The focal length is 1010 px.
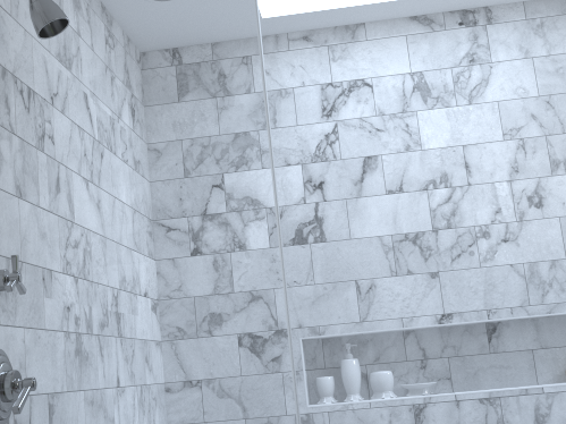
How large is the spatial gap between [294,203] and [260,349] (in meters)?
0.96

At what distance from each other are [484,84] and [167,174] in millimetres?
2131

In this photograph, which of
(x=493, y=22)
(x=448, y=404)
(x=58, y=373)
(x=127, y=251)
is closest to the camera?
(x=58, y=373)

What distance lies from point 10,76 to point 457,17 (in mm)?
2953

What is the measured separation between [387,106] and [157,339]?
6.82 feet

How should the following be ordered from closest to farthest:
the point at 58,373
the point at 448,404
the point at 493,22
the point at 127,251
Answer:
1. the point at 58,373
2. the point at 448,404
3. the point at 127,251
4. the point at 493,22

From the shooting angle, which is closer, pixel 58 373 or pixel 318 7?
pixel 58 373

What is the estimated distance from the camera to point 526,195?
19.8ft

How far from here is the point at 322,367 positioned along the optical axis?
589 cm

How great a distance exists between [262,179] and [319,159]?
38 cm

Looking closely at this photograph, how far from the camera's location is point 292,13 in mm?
6730

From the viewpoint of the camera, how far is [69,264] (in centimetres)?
542

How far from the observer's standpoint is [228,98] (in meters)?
6.76

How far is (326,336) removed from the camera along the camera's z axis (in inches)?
231

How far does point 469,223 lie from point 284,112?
4.71 ft

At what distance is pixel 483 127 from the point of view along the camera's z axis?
20.7 ft

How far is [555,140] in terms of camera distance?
6.19 meters

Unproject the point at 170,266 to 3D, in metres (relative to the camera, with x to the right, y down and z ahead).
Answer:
(-0.71, 0.34, 6.32)

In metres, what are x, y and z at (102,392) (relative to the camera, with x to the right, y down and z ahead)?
(-0.94, 0.94, 5.26)

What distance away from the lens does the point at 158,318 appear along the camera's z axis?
243 inches

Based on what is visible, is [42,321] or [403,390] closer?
[42,321]

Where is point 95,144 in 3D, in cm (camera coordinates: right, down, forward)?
(-114, -41, 607)

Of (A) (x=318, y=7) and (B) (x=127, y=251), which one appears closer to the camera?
(B) (x=127, y=251)
